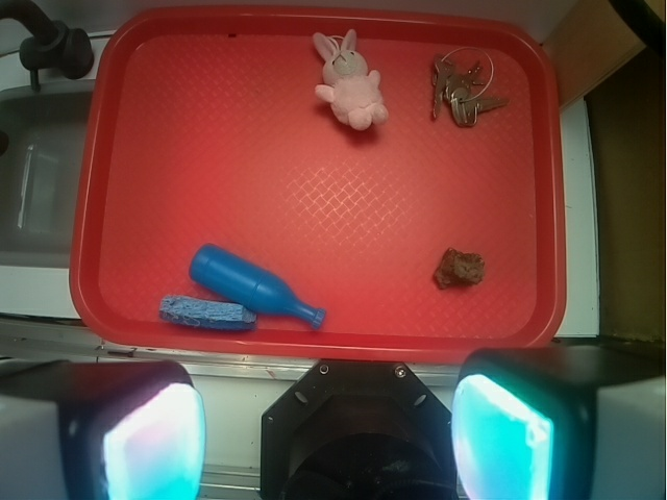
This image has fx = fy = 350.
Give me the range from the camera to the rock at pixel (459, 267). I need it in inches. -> 10.1 in
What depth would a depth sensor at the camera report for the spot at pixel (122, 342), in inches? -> 10.9 in
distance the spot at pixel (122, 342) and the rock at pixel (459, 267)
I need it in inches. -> 10.8 in
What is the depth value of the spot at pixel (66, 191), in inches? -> 11.9 in
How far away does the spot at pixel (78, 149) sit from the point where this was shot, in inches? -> 12.0 in
